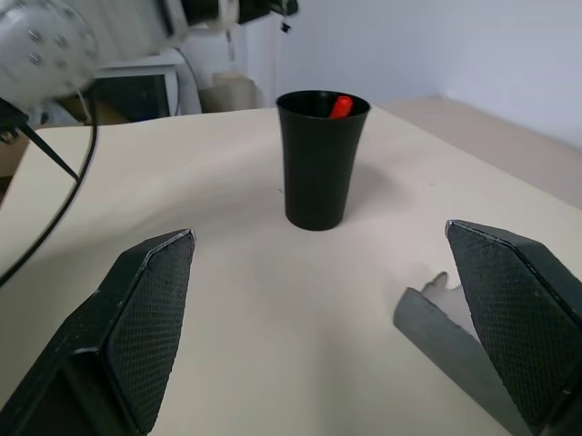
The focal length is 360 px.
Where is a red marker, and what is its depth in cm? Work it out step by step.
Location: (344, 104)
Opposite edges: (338, 118), (347, 96)
Size in the image = √((347 − 338)² + (118 − 96)²) = 24 px
Actual size ≈ 1.8 cm
Depth = focal length × actual size / size in the image = 360 × 1.8 / 24 = 27.0 cm
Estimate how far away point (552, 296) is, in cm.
6.3
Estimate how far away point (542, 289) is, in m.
0.07
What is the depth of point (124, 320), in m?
0.06
